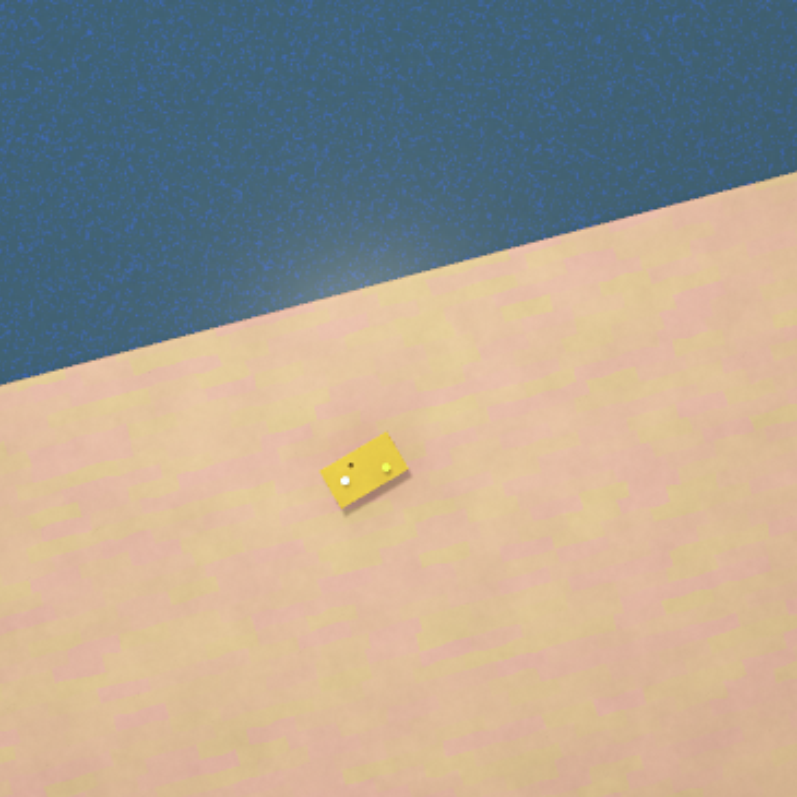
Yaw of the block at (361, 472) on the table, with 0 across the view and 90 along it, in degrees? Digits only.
31
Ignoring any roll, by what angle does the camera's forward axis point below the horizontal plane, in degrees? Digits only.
86
